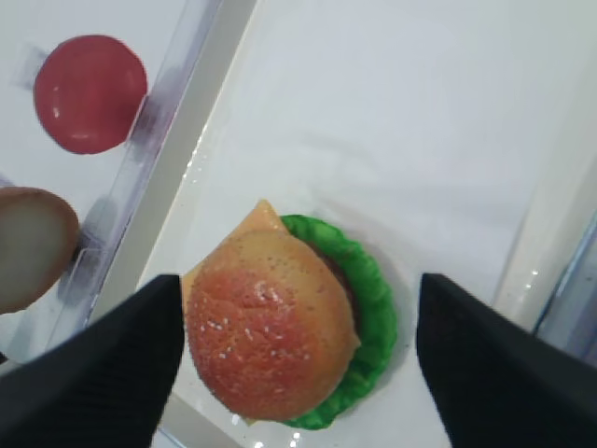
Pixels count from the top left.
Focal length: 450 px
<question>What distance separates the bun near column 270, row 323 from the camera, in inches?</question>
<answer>Somewhere near 7.6in.</answer>
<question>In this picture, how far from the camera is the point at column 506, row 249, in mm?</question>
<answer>I'd estimate 247mm.</answer>
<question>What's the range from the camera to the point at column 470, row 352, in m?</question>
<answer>0.090m from the camera.</answer>
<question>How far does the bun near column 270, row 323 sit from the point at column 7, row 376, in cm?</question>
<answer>Roughly 12.8cm in a straight line.</answer>
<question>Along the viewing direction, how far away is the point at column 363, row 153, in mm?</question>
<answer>Its depth is about 279mm.</answer>
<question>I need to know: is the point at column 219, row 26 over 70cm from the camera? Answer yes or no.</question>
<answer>no</answer>
